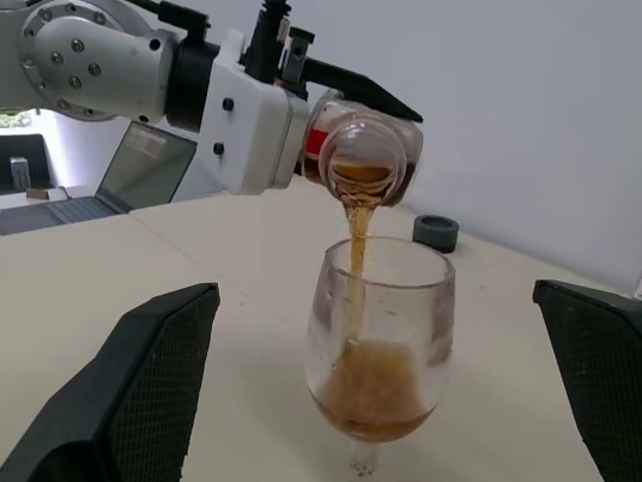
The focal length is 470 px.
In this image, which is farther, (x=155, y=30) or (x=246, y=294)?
(x=246, y=294)

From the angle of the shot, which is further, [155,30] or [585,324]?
[155,30]

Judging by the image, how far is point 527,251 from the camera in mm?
690

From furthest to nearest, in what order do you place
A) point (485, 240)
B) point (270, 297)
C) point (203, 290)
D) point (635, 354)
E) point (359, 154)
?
1. point (485, 240)
2. point (270, 297)
3. point (359, 154)
4. point (203, 290)
5. point (635, 354)

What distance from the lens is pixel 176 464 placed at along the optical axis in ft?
0.25

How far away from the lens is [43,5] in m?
0.22

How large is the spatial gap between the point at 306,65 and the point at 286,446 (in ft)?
0.81

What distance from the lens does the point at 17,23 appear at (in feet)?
0.74

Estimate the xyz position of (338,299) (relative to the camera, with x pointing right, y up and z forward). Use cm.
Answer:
(0.7, -2.4, 19.4)

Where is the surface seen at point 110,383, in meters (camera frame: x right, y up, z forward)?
(-0.028, -0.019, 0.062)

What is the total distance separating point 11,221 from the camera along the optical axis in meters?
1.01

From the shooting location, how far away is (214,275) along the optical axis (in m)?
0.56

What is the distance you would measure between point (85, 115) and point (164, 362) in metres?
0.22

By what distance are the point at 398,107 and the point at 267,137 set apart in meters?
0.09

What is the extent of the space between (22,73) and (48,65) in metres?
0.01

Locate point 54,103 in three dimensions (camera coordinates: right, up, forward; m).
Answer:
(-0.136, 0.070, 0.245)

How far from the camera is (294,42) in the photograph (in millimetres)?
204

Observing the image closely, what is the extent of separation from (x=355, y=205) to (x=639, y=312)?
0.14 meters

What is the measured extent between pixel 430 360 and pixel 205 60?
178mm

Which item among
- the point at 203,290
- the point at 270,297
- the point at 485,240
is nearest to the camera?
the point at 203,290

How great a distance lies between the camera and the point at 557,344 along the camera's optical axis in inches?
3.68

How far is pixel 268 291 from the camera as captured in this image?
1.733 ft

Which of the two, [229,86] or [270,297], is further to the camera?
[270,297]
